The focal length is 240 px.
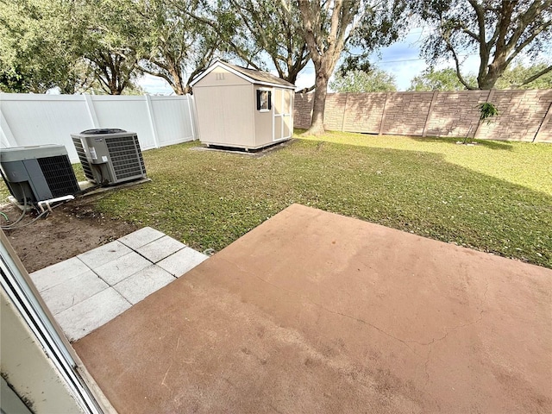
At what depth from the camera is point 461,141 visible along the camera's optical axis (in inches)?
356

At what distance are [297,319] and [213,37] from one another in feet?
44.8

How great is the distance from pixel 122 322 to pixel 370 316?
69.3 inches

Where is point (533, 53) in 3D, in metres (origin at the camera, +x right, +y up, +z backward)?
(11.47, 6.82, -10.48)

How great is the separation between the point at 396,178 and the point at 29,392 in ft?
17.8

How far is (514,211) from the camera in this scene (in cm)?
342

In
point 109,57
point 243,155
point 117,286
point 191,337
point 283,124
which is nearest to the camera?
point 191,337

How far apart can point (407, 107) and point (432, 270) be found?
33.7 ft

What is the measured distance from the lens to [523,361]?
56.1 inches

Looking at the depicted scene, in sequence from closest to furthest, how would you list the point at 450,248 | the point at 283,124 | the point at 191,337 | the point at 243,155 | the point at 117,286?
the point at 191,337 → the point at 117,286 → the point at 450,248 → the point at 243,155 → the point at 283,124

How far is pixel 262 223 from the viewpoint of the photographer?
9.91 ft

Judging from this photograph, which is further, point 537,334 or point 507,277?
point 507,277

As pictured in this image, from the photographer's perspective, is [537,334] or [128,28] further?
[128,28]

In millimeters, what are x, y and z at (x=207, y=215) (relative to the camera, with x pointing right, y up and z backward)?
(-945, -113, -3242)

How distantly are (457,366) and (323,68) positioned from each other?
9.96 metres

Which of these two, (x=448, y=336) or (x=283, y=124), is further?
(x=283, y=124)

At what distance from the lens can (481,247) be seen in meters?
2.58

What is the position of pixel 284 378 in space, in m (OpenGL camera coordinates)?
(0.05, -0.96, -1.32)

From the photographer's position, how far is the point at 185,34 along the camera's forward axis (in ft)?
36.9

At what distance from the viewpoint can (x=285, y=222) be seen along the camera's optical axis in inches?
120

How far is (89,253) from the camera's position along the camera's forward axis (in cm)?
241

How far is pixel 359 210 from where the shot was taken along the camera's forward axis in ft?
11.5

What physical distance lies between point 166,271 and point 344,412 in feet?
5.67
